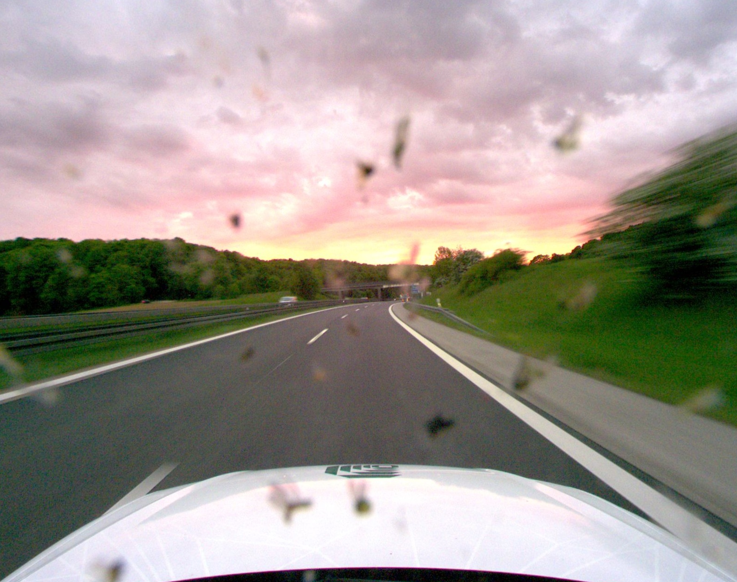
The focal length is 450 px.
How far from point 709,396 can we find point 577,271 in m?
21.3

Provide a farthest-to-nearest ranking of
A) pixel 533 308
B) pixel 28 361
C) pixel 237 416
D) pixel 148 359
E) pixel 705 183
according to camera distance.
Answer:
pixel 533 308 → pixel 705 183 → pixel 148 359 → pixel 28 361 → pixel 237 416

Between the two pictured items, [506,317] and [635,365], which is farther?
[506,317]

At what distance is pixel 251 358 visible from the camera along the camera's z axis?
1128 cm

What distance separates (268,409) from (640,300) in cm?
1403

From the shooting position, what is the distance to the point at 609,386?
7.40 meters

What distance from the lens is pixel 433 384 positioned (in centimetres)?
770

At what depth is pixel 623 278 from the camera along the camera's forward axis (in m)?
18.9

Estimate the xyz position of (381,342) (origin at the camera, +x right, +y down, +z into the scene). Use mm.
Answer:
(395, 1691, 14929)

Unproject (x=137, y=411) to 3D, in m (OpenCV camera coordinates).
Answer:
(-3.16, 1.63, 6.03)

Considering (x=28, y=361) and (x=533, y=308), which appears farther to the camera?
(x=533, y=308)

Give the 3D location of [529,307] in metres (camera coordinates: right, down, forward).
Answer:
(7.98, 0.84, 22.76)

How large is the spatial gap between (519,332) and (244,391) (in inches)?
446

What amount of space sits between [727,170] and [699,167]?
0.69 m

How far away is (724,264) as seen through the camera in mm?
12529

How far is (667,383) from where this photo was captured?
6826 millimetres

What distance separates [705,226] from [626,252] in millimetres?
1937

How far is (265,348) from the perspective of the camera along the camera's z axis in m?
13.4

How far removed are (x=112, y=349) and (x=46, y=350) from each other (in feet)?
10.7

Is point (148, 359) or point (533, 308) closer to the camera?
point (148, 359)

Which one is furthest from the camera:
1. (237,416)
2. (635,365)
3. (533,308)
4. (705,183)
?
(533,308)

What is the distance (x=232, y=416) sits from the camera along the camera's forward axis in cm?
573

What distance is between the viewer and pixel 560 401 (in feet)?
21.1
